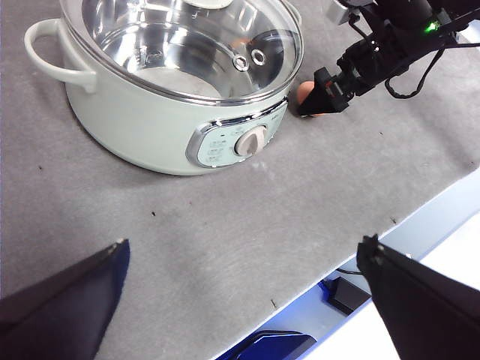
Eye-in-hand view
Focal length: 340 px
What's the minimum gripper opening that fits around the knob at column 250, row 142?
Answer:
3.4 centimeters
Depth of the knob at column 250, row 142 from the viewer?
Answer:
34.8 centimeters
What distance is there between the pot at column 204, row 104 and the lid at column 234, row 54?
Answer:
18.0 centimeters
